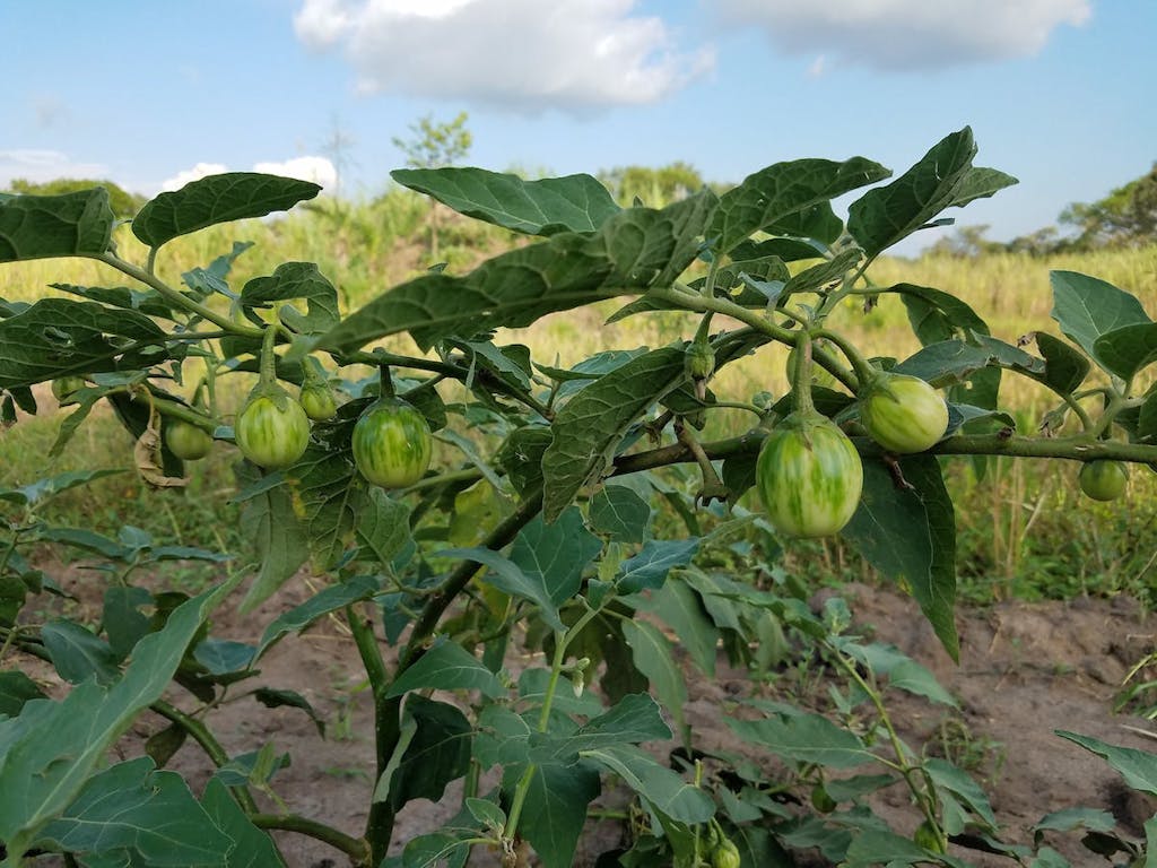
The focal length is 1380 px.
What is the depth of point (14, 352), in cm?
65.4
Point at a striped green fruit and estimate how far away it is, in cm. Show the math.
Position in the image: (809, 476)
Edge pixels: (803, 414), (815, 536)
Size in the image = sqrt((815 - 803)^2 + (536 - 414)^2) = 123 px
True size ≈ 5.2 cm
Distance from the camera = focal length * true size / size in the image = 1380 * 5.2 / 123 = 58.3 cm
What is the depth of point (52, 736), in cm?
53.1
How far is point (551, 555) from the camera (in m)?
0.81
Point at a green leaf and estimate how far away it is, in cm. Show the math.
Position in the image: (537, 278)
Edge pixels: (319, 344), (701, 229)
Size in the image = sqrt((701 - 319)^2 + (344 - 229)^2) = 399 px
True size ≈ 14.5 cm
Distance from the camera = focal length * true size / size in the image = 1380 * 14.5 / 399 = 50.2 cm
